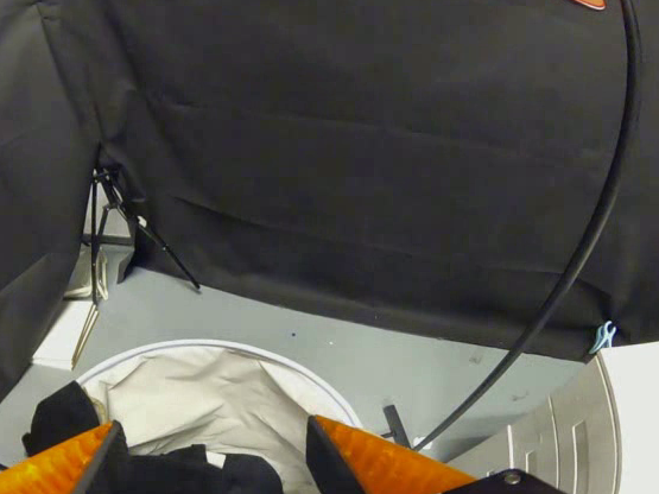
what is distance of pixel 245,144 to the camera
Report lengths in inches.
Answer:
About 33.5 inches.
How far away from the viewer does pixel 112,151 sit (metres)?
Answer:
About 0.886 metres.
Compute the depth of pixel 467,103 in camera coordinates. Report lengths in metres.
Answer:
About 0.723 metres.
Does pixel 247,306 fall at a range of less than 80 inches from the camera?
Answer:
Yes.
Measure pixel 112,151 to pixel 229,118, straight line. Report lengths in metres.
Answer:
About 0.371 metres.
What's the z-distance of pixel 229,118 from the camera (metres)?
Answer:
About 0.812 metres.
